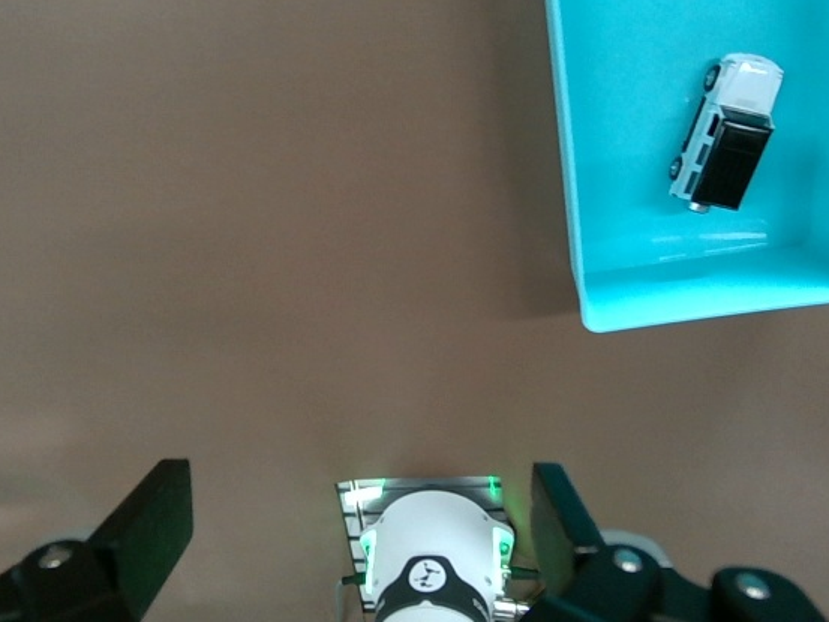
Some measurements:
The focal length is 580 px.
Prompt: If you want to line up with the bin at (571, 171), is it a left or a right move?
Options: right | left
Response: right

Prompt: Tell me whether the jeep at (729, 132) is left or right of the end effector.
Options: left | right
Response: right

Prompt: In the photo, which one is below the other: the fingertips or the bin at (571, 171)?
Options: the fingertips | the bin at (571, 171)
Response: the fingertips

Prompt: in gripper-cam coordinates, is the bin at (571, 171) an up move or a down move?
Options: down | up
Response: up

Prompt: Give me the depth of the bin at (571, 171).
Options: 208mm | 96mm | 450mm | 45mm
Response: 450mm

